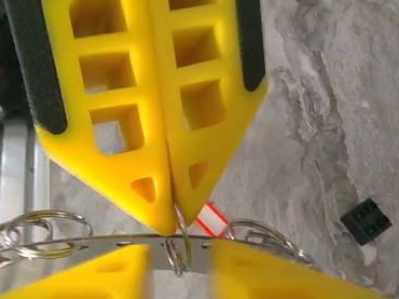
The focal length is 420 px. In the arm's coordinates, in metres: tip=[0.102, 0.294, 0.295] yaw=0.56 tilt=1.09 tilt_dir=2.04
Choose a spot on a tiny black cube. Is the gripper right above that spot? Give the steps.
Tiny black cube: at (365, 219)
Spot straight below the gripper: (175, 272)
Error right in the image ~ 0.222 m
Error up in the image ~ 0.118 m
Image right, in the arm's axes = (cos(yaw), sin(yaw)) = (cos(0.56), sin(0.56)) = (0.847, 0.531)
Image up, in the arm's axes = (-sin(yaw), cos(yaw)) = (-0.531, 0.847)
Move = error right * image right + error up * image up = 0.222 * (0.847, 0.531) + 0.118 * (-0.531, 0.847) = (0.125, 0.218) m
New position = tip + move = (0.102, 0.294) + (0.125, 0.218) = (0.227, 0.512) m
Distance to move = sqrt(0.125**2 + 0.218**2) = 0.251 m
Lined up (within 0.02 m)? 0.251 >= 0.02, so no
